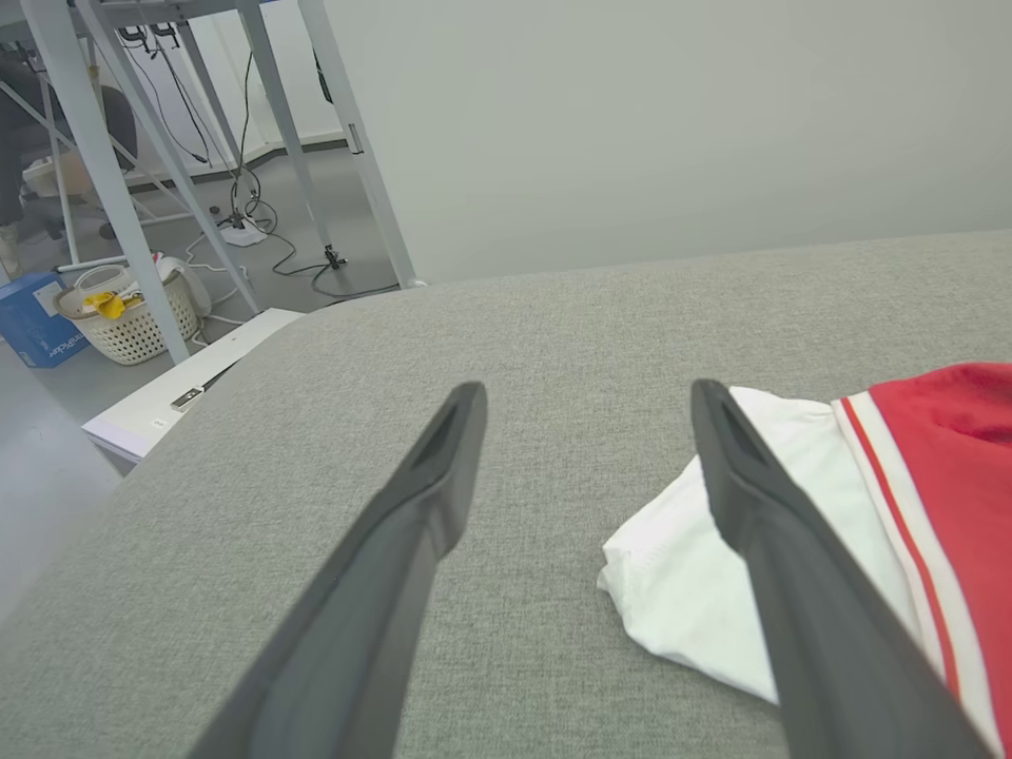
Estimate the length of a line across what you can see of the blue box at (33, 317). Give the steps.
True size ≈ 19.4 cm
Edge pixels: (14, 281), (57, 363)
Size in the image = √((57 - 14)² + (363 - 281)²) = 93 px
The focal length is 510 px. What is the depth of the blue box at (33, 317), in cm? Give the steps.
Distance from the camera = focal length · true size / size in the image = 510 · 19.4 / 93 = 106.4 cm
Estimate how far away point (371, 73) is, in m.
0.542
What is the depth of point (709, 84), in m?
0.511
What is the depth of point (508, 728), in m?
0.155
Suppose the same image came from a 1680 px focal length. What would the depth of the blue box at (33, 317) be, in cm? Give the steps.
Distance from the camera = focal length · true size / size in the image = 1680 · 19.4 / 93 = 350.5 cm
